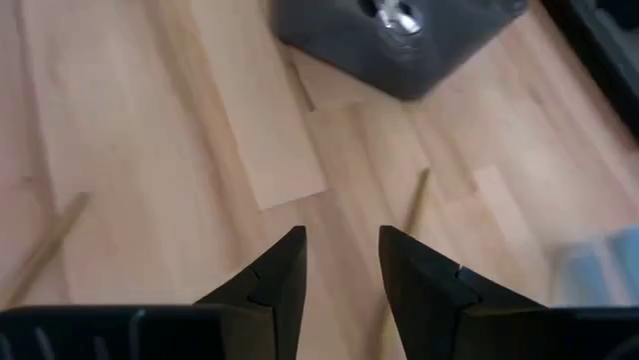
Between the thin gold handle at x=417, y=204 and pixel x=225, y=31, how far is it (inches)? Round it. Return JSON.

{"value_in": 6}

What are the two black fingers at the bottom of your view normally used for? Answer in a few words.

Gripping and picking up objects

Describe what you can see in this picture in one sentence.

A black two-fingered gripper is over a light wooden surface with two thin tan sticks, a dark grey object with a shiny metallic part at the top, and a blurry light-blue item at the right edge.

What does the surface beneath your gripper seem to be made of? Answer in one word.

Wood

